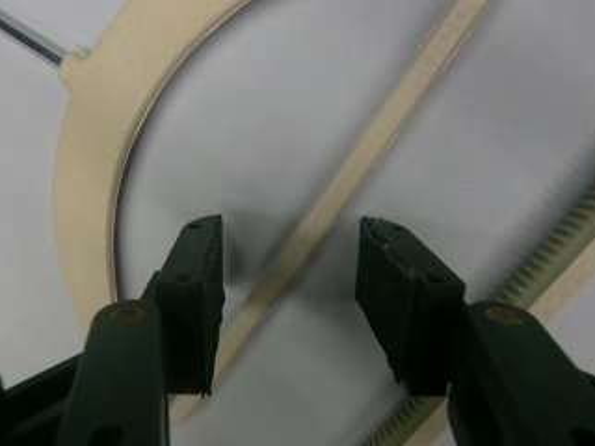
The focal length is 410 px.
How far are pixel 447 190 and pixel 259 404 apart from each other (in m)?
0.080

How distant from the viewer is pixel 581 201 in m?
0.103

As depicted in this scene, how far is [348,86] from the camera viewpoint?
97 millimetres

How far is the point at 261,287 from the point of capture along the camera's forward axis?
10.8 centimetres

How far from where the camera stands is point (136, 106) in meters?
0.098

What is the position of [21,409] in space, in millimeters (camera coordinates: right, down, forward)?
(-40, 27, 54)

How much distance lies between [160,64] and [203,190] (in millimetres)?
33

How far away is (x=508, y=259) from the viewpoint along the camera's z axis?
0.107 m

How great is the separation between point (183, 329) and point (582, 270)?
9.6cm

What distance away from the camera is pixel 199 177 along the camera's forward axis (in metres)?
0.103

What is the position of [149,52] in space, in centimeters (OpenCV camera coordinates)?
(-3.6, -4.2, 9.5)

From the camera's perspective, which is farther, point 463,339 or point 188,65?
point 188,65

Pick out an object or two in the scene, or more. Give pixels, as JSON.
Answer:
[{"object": "hanger", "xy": [348, 175]}]

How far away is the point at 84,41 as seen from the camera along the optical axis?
95mm

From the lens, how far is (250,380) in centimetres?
11.7

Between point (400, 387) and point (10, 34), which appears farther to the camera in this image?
point (400, 387)

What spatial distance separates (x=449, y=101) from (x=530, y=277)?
4.9 centimetres

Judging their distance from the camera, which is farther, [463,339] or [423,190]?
[423,190]
